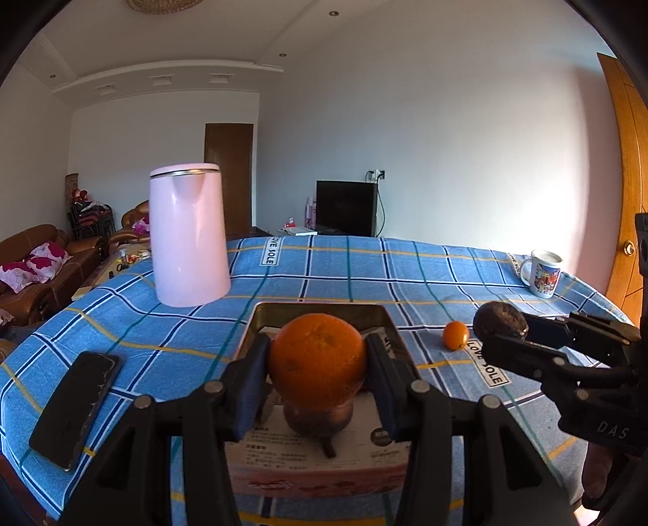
Operator: Suppose a caption reads 'the round orange at (318, 353) appears on the right side of the pink kettle'. Is the caption correct?
Robot: yes
Operator: If this photo were printed on thin paper, held up to a light and viewed from the back, on which side would the pink kettle be: left or right?
Robot: right
Operator: In a depth map where nearer surfaces are rendered brighter, which of the pink kettle or the round orange at (318, 353) would appear brighter?
Robot: the round orange
Operator: Flicking between left and right images of a stereo camera here, which would appear to jump more: the pink kettle or the round orange at (318, 353)?
Robot: the round orange
Operator: Would it be wrong to call the pink kettle the smaller one compared with the round orange at (318, 353)?
Robot: yes
Operator: If the photo were rotated a quarter turn clockwise, would the blue checked cloth at (169, 349) end up nearer the top or bottom?
Robot: top
